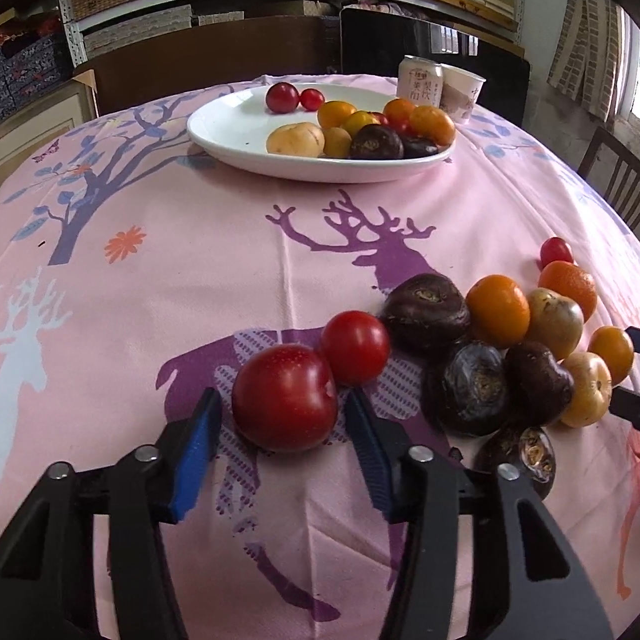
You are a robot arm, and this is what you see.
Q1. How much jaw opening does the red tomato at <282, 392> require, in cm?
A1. Around 3.7 cm across.

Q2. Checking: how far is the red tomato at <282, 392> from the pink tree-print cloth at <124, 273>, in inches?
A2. Approximately 5.2 in.

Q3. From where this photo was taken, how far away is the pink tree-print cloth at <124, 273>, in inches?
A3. It's 6.7 in away.

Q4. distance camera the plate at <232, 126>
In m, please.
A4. That's 0.273 m.

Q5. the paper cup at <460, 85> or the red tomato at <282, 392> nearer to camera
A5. The closer one is the red tomato.

